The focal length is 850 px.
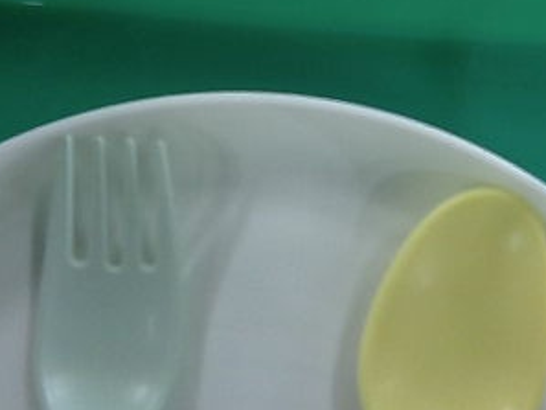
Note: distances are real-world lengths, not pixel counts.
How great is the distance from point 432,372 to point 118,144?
7.0cm

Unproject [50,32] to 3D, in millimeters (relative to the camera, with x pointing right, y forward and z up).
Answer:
(-43, 168, 34)

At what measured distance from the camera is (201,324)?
6.40 inches

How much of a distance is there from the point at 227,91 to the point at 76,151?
31mm

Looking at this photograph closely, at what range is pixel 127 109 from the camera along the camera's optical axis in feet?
0.491

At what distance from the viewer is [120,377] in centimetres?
16.1

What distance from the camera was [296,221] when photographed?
0.525 feet

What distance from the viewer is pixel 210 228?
16.0cm

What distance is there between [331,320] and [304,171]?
29 mm

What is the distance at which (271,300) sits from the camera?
162 mm

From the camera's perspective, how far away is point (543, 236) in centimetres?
15.0

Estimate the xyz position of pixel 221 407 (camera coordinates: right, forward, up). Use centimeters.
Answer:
(-0.9, 16.4, -3.7)

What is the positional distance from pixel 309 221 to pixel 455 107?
0.119ft

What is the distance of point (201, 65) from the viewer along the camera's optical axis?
0.545ft

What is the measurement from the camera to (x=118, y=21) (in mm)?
166

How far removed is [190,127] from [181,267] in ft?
0.088

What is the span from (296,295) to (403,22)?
0.055 m

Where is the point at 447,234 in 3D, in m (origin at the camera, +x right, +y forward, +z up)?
(0.031, 0.153, -0.005)
